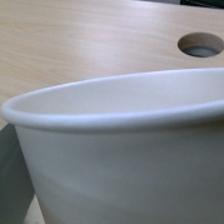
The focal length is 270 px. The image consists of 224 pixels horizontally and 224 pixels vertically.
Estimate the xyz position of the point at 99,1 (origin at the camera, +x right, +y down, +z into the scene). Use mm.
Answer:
(-18, -161, 399)

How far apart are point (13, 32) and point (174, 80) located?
31.8cm

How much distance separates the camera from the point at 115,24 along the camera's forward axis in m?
0.349

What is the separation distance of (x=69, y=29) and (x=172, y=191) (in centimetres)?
33.1

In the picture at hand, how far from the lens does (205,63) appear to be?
0.272 metres

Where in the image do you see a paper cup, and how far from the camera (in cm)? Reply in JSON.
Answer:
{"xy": [149, 172], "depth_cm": 5.0}

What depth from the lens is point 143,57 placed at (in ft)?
0.957

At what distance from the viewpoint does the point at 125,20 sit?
353 millimetres

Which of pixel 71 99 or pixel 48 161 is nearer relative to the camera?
pixel 48 161

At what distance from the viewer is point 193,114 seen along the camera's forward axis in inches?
1.80

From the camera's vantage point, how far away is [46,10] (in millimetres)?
400

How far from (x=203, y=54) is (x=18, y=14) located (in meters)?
0.272

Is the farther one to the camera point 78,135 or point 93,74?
point 93,74

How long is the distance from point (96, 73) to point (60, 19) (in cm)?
14.0

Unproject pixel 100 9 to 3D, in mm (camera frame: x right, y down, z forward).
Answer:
(-16, -144, 382)

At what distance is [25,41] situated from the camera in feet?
1.126

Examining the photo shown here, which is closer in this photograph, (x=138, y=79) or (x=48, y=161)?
(x=48, y=161)

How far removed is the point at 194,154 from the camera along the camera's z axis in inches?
1.93
